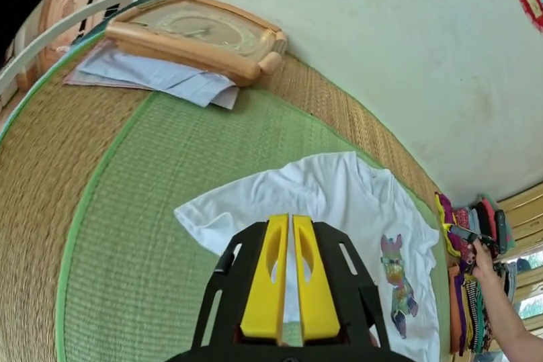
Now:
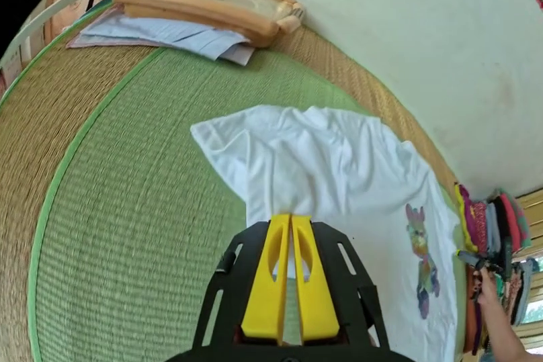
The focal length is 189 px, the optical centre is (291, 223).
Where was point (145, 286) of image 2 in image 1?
[160, 309]
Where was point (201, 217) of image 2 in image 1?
[200, 253]
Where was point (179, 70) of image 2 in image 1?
[172, 118]
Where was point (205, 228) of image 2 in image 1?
[203, 262]
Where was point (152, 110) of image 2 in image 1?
[153, 160]
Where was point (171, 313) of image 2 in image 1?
[182, 329]
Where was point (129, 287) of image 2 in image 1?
[147, 311]
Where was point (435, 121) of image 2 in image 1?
[414, 136]
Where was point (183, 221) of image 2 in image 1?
[187, 257]
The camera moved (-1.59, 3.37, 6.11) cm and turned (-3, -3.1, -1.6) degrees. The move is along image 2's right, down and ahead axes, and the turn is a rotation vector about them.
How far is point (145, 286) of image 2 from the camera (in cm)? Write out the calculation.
Same point in image 1: (160, 309)
Lens distortion: too large to triangulate
Depth by eye ≈ 15.0 cm
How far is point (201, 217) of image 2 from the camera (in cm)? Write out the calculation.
Same point in image 1: (200, 253)
Lens distortion: too large to triangulate
Depth by eye ≈ 19.9 cm
